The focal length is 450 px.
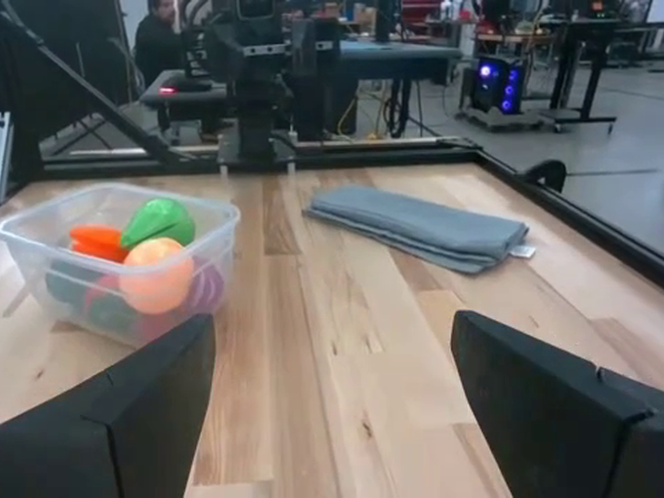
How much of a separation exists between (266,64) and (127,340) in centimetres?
36.5

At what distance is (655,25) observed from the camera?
16.888 ft

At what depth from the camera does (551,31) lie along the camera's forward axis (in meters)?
4.53

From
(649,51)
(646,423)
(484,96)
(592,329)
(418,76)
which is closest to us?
(646,423)

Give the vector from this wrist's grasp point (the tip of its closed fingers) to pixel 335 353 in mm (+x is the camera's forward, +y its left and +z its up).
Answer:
(227, -1, -59)

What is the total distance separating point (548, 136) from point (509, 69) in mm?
763

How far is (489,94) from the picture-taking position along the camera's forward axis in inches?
189.28

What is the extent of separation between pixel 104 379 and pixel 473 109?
5.34 m

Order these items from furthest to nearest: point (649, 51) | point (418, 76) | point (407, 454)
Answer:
1. point (649, 51)
2. point (418, 76)
3. point (407, 454)

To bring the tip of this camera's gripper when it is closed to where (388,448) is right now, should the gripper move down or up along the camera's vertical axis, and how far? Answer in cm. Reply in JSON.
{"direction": "down", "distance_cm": 9.7}

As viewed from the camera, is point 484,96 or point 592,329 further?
point 484,96

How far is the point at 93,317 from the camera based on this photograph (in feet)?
1.10

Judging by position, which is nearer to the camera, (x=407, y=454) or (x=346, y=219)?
(x=407, y=454)

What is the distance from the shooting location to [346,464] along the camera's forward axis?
9.98 inches

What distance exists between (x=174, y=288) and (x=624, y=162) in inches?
169.84

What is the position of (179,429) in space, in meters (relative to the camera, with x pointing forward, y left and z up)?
(0.080, 0.028, -0.033)

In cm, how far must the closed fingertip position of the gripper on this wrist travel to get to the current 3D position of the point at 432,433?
19.9

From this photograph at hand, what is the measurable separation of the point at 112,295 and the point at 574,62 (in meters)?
5.30

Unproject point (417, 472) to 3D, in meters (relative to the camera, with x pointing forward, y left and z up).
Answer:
(0.251, -0.046, -0.124)

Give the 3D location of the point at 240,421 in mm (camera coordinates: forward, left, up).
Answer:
(276, 58, -108)

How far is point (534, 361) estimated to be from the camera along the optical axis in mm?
80

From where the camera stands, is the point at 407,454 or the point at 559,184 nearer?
the point at 407,454

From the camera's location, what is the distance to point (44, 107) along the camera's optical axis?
0.66 meters

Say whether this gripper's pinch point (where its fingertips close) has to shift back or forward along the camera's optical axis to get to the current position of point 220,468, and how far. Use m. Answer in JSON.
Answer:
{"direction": "forward", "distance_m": 0.136}

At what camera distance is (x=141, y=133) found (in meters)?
0.67

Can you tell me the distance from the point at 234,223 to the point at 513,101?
4.95 meters

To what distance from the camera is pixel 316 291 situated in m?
0.41
